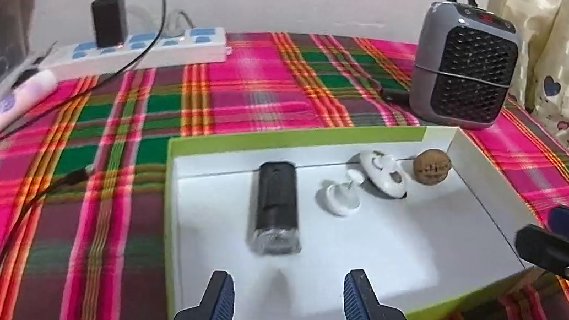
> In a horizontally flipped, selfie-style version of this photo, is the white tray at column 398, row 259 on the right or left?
Left
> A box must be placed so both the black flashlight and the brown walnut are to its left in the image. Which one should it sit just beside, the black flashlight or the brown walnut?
The brown walnut
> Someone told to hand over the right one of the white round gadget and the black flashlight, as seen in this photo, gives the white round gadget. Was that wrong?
No
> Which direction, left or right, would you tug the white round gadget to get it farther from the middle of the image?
Right
